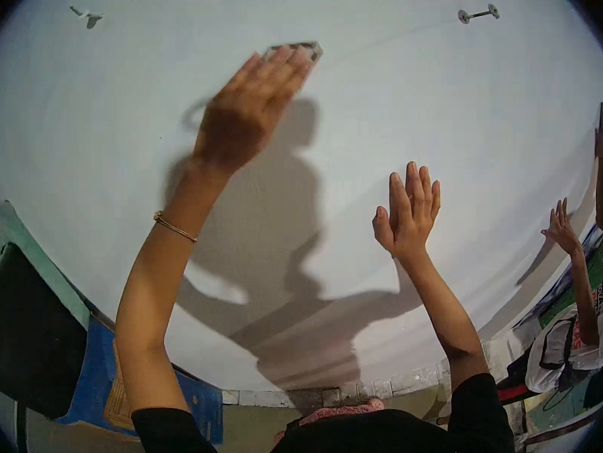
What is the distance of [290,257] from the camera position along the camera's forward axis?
1.233 ft

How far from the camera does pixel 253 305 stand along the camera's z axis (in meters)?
0.481

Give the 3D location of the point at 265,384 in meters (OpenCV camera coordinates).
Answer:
(-0.206, 0.934, 1.132)

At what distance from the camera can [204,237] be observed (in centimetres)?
34.1

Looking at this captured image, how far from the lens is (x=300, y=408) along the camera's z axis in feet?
3.638

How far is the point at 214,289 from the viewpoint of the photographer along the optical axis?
423 mm

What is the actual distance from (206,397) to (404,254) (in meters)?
1.245

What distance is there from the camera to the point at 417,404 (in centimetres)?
95.8

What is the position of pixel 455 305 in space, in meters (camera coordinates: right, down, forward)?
(0.260, 0.131, 0.310)

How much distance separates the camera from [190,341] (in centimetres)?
102.7

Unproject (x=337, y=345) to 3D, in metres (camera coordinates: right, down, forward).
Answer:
(0.120, 0.390, 0.685)

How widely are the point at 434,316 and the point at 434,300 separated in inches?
1.29

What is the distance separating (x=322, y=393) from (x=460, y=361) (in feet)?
3.800

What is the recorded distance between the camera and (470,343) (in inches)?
11.12

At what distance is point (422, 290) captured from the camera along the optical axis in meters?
0.336
